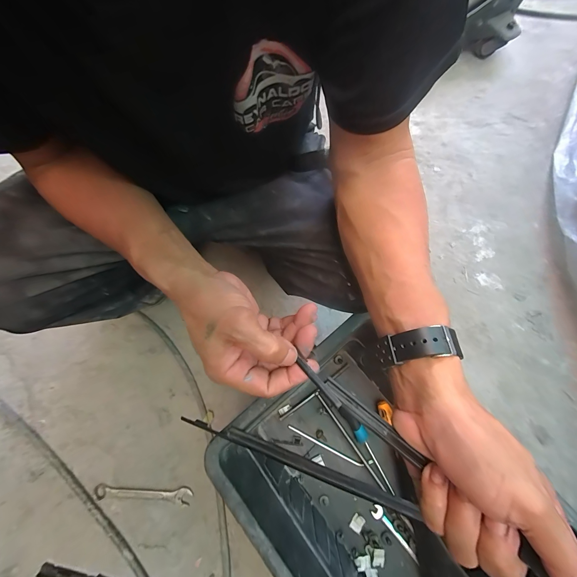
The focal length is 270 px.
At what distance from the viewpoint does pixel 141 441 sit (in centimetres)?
56.7

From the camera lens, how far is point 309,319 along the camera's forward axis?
240 millimetres

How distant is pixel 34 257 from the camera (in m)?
0.281

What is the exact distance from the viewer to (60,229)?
0.303m

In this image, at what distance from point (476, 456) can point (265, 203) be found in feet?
1.051

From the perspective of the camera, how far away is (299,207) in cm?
34.9

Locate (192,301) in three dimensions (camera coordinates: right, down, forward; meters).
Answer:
(-0.076, 0.010, 0.217)

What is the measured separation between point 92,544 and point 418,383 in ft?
2.222

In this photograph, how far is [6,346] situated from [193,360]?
423 mm

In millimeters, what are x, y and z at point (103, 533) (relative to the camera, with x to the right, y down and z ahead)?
(-346, 458, 512)

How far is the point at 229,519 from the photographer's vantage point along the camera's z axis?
523 millimetres

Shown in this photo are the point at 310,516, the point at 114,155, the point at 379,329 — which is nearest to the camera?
the point at 379,329

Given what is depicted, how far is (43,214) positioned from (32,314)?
4.30 inches

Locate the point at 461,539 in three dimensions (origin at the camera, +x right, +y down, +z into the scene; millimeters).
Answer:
(107, 154, 169)

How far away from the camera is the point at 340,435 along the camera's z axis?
0.544 meters

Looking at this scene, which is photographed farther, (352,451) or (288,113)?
(352,451)

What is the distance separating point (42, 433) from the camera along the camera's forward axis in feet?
1.859

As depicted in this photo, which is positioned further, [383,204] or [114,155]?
[114,155]

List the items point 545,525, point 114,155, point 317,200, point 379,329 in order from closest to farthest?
point 545,525, point 379,329, point 114,155, point 317,200

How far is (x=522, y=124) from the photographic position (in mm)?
829

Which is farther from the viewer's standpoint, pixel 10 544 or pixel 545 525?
pixel 10 544

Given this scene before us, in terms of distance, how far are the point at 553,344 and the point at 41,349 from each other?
1.160 meters

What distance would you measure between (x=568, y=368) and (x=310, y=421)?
1.901ft
